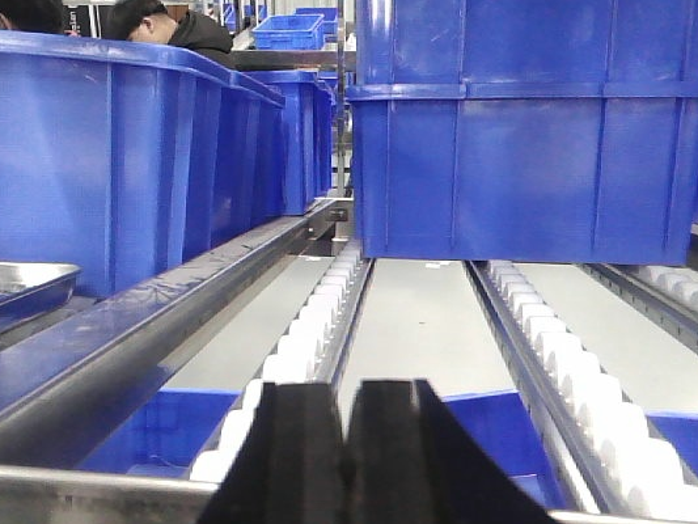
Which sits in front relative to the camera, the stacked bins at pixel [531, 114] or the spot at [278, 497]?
The spot at [278, 497]
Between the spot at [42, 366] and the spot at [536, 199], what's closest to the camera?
The spot at [42, 366]
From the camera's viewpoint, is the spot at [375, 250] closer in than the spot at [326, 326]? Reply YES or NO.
NO
